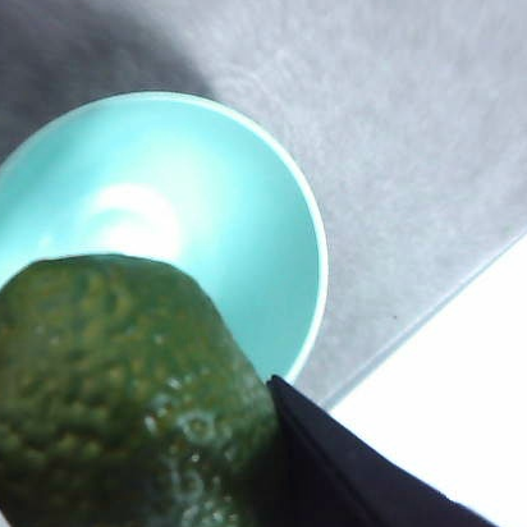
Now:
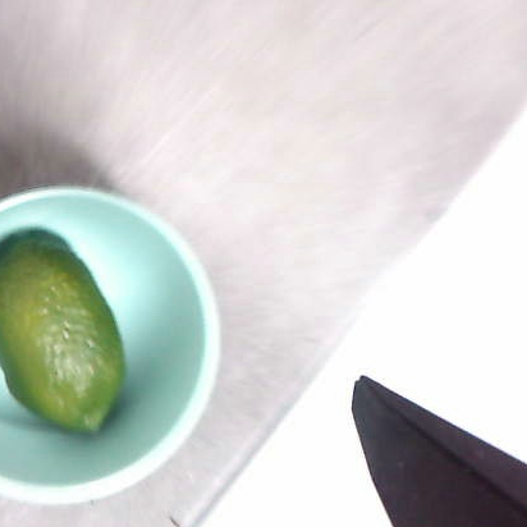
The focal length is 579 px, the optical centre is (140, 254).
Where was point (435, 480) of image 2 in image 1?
on the gripper
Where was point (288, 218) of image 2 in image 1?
[403, 171]
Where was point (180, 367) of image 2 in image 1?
[269, 328]
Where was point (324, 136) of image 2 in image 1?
[465, 80]
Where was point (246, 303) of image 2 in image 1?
[335, 262]
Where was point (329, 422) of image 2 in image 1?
[393, 403]
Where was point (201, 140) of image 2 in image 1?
[326, 60]
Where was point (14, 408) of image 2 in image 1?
hidden
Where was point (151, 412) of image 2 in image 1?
hidden
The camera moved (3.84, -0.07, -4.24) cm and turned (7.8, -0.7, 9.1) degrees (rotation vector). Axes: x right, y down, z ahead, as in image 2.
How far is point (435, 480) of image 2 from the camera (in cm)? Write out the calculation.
Same point in image 1: it moves with the camera, so can't triangulate
Depth ≈ 9.2 cm
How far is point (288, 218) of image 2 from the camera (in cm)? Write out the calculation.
Same point in image 1: (403, 171)
Lens distortion: small
Without the rotation = (403, 171) rotated by (-7.8, 0.7, -9.1) degrees = (397, 209)
Parallax in x = 397 − 288 = 109 px
Pixels from centre = 397 − 140 = 257 px
Depth = (focal length × move right − pixels from centre × move ahead) / parallax = (579 × 3.84 − 257 × (-4.24)) / 109 = (2223.36 − (-1089.68)) / 109 = 3313.04 / 109 = 30.4 cm
